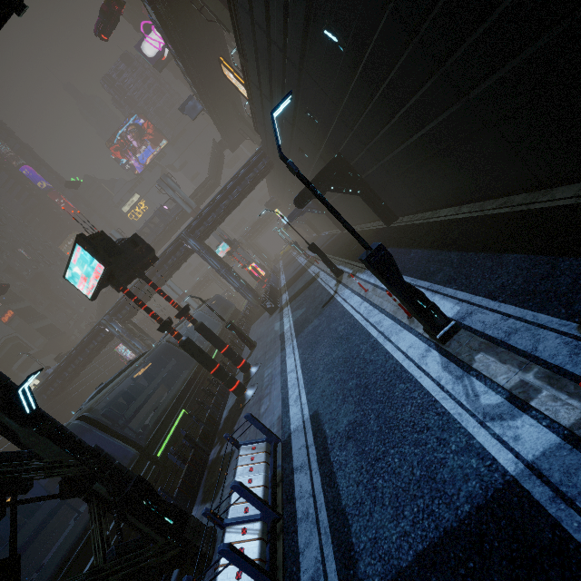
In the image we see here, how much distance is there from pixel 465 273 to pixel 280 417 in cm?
680

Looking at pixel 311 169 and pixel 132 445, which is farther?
pixel 311 169

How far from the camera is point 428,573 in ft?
11.2

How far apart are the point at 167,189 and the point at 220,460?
176 ft

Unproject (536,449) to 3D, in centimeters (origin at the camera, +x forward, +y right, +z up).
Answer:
(351, 297, -192)

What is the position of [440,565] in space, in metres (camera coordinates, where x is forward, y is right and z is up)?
(3.39, 1.75, -3.20)

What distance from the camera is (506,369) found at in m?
4.57

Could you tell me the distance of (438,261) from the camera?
8.93 m

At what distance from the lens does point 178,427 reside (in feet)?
44.0

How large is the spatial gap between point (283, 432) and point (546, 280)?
7219mm

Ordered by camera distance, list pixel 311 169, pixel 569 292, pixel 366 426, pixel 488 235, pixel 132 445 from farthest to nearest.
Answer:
pixel 311 169 > pixel 132 445 > pixel 488 235 > pixel 366 426 > pixel 569 292

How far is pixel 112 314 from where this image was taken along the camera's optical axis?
33281 mm

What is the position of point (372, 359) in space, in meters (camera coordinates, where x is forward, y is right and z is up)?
(7.73, 2.19, -1.82)

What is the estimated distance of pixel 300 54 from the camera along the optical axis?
444 inches

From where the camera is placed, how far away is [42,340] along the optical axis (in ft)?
205

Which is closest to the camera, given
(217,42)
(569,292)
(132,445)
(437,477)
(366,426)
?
(437,477)

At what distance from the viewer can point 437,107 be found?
26.4 feet

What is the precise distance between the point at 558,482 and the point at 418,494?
1.71 m

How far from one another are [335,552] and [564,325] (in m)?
4.93

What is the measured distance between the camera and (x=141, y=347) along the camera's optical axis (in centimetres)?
3428

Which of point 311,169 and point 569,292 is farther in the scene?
point 311,169

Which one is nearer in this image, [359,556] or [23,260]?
[359,556]

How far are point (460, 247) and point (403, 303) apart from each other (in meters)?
3.87
